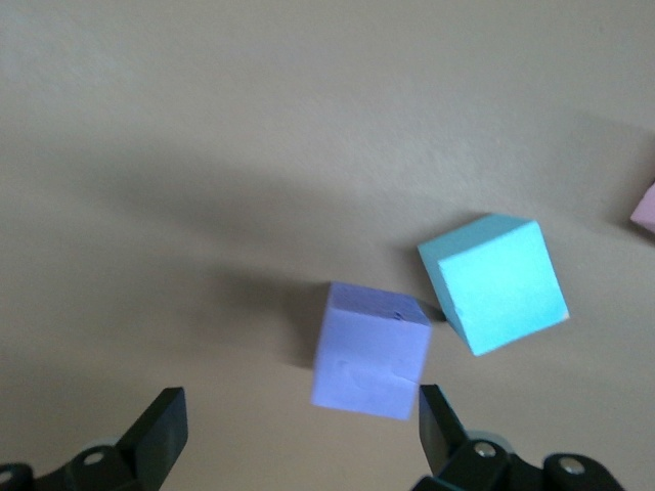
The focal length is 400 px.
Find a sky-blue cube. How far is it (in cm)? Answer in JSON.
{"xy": [489, 268], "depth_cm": 21.7}
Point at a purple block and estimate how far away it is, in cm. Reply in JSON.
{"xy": [640, 217], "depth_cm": 25.2}
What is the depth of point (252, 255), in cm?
27.4
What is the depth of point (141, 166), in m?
0.264
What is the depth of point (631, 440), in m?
0.299
